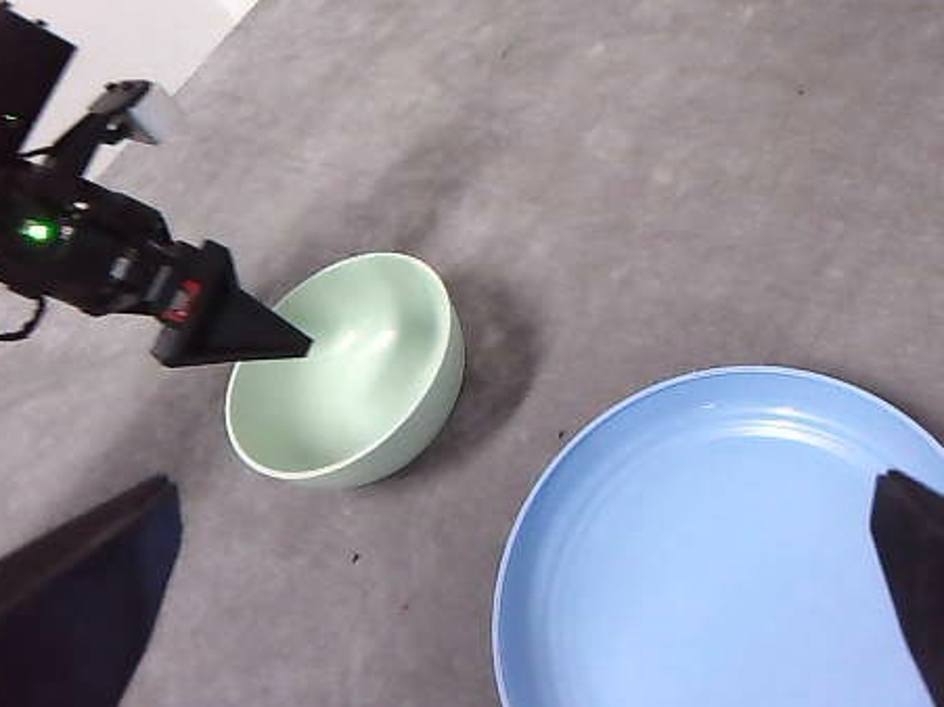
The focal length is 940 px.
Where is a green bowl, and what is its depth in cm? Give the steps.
Location: (344, 415)
Endpoints: (283, 478), (426, 264)
Apparent size = √((426 - 283)² + (478 - 264)²) = 257 px
Actual size ≈ 13.5 cm
Distance from the camera = focal length × actual size / apparent size = 940 × 13.5 / 257 = 49.4 cm
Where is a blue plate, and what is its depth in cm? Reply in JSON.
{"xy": [698, 626], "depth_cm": 38.4}
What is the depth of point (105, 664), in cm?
10.5
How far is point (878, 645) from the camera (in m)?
0.353
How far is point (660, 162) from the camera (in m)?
0.550
